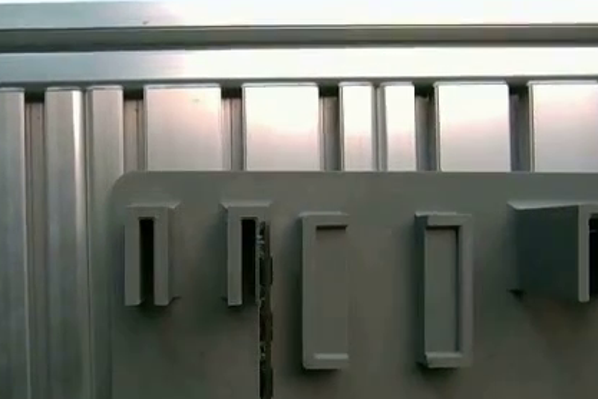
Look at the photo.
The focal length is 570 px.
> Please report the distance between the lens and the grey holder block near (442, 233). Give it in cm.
Somewhere near 21.6 cm.
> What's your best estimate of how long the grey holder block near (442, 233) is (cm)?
5.8 cm or so.
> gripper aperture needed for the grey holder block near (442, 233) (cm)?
About 1.9 cm.
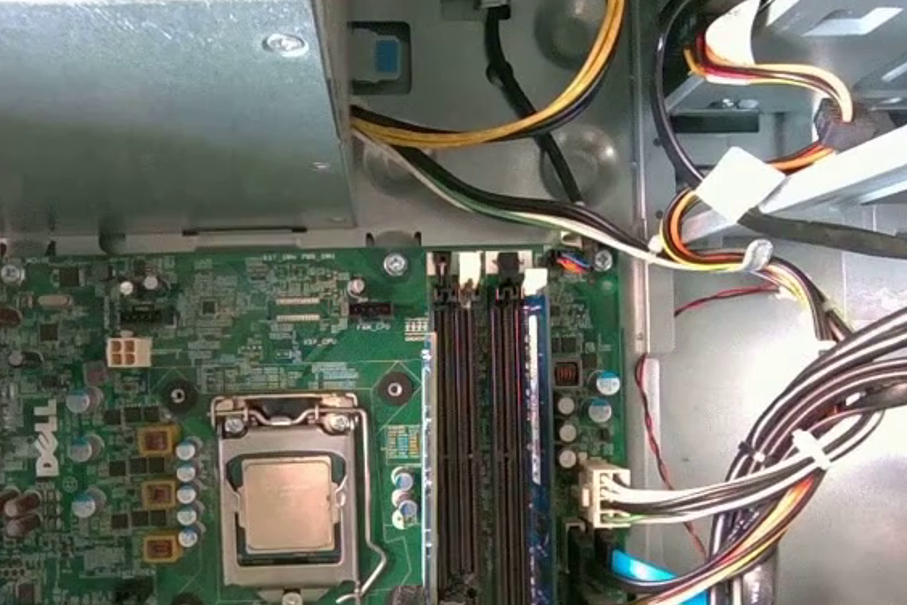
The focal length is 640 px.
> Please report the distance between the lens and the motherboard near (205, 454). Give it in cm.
Somewhere near 21.8 cm.
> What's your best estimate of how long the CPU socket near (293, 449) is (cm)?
7.1 cm or so.
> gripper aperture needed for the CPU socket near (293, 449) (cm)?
About 5.0 cm.
